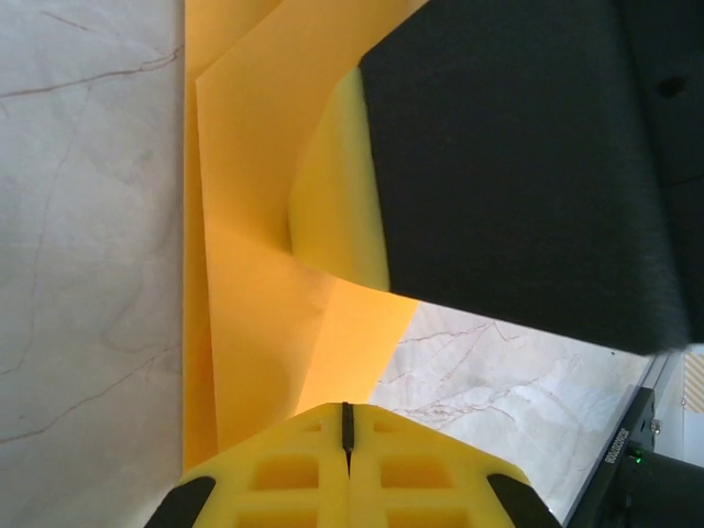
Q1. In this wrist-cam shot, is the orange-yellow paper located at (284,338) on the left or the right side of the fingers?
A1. left

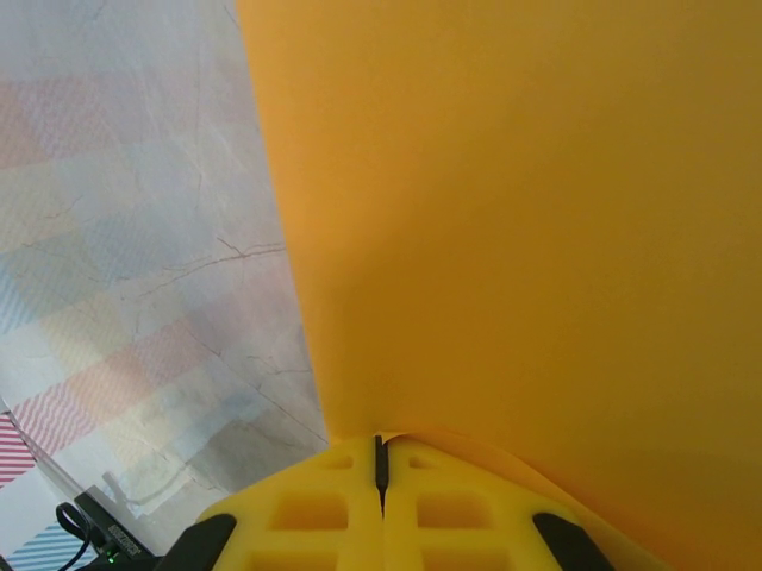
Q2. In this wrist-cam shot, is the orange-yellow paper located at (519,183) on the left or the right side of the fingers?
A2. right

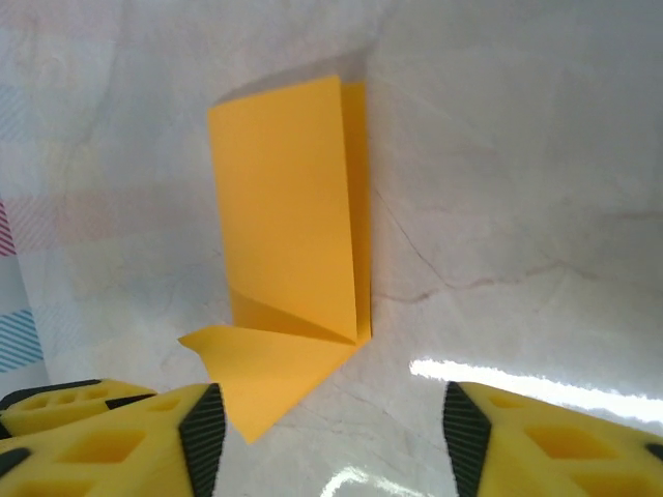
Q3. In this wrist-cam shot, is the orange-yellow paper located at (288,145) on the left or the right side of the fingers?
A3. left

